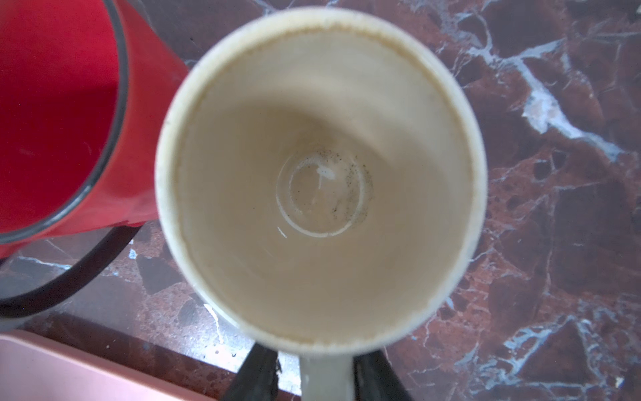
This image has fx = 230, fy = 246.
Input: If the white mug and the handle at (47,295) got mixed up and traded places, where would the white mug sit relative to the handle afterward, right or left?
Output: Left
Input: When the wrist drifts left in the image from above the handle, is it going away from or toward the white mug?
Output: Away from
Input: In photo terms, if a rope tied to the pink tray at (47,371) is pulled leftwards, does the pink tray at (47,371) move away from the centre or toward the centre?
Output: Away from the centre
Input: Reading the image from its top edge downward, does the white mug come after the handle?
Output: No
